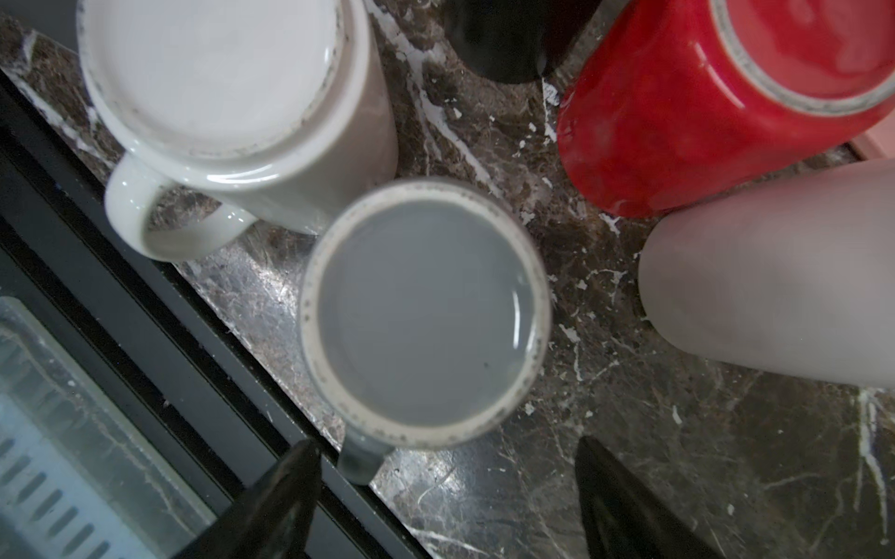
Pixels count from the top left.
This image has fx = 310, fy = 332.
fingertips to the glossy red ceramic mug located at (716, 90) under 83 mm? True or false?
False
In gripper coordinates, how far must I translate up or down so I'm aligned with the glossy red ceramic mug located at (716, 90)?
Up: 93 mm
